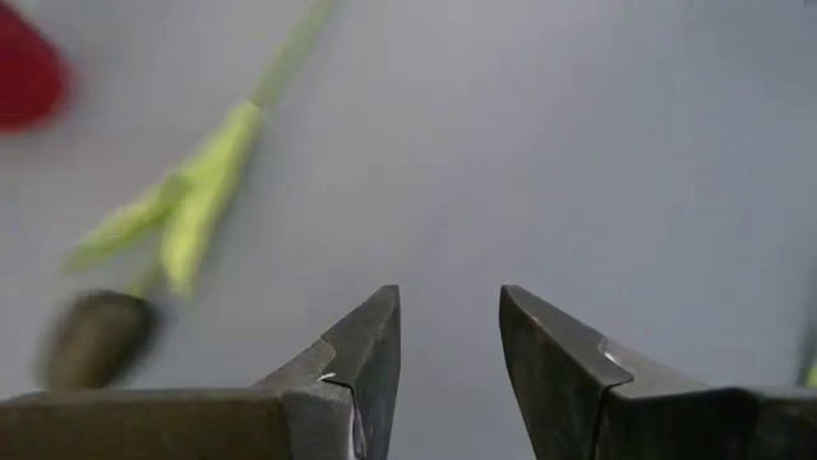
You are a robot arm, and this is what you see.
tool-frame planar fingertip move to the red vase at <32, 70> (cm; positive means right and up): (-17.2, 6.1)
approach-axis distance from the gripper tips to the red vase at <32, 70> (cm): 9.0
